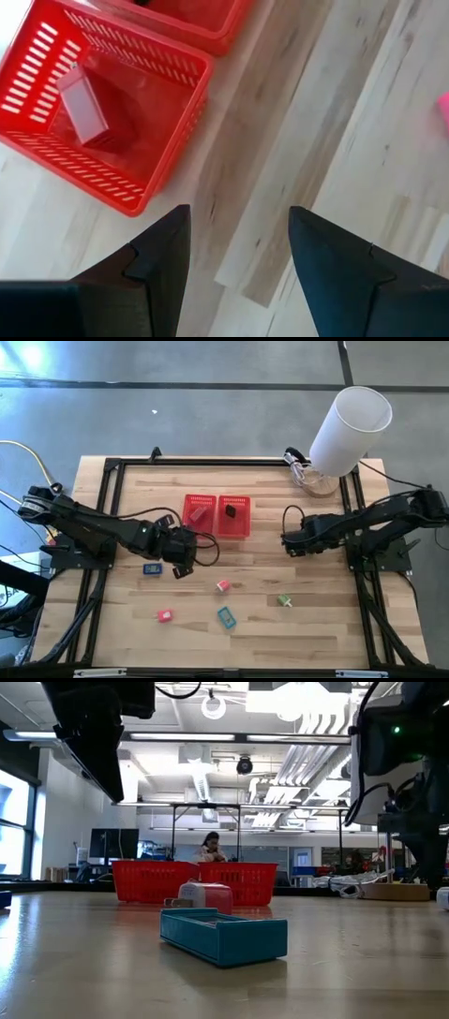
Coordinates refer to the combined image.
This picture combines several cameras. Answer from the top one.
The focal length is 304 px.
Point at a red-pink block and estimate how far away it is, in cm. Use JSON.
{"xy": [84, 104], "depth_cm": 21.6}
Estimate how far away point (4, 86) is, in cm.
23.3
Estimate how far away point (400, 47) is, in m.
0.224
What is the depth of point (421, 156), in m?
0.213
